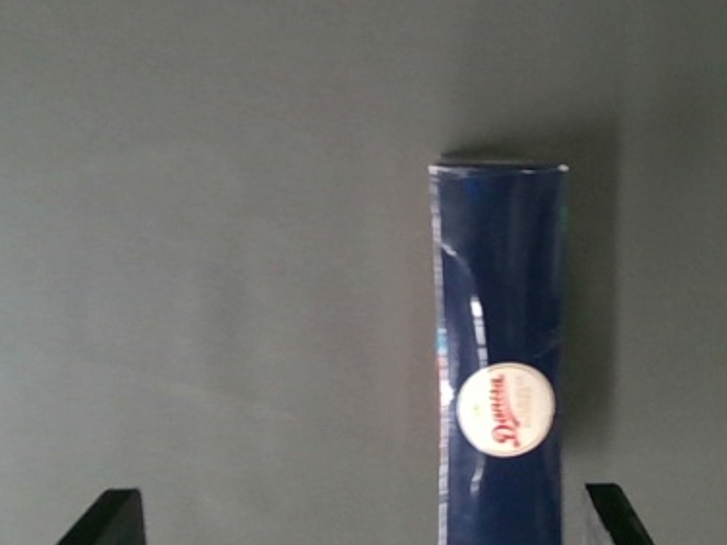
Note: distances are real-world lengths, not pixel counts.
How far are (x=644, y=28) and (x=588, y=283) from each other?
118 mm

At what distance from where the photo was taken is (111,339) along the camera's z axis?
1.216 feet

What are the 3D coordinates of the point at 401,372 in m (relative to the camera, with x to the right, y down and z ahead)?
(0.018, 0.047, 0.360)

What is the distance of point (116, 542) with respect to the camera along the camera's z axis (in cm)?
14.1

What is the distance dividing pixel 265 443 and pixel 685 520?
0.210 meters

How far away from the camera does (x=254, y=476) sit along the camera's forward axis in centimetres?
37.7

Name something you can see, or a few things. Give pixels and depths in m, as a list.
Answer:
- cookie box (503, 412): 0.232 m

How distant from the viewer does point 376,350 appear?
0.359m

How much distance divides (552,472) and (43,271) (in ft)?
0.841

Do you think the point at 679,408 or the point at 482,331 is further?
the point at 679,408

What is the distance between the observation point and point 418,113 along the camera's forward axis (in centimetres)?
33.7

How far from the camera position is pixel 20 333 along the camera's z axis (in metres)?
0.374

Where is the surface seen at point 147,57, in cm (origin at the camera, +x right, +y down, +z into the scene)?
(-9.7, -9.8, 34.3)

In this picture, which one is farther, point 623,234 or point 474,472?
point 623,234

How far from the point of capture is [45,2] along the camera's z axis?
0.343 metres

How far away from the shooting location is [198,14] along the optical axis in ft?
1.108

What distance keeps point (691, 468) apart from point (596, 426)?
0.170 feet
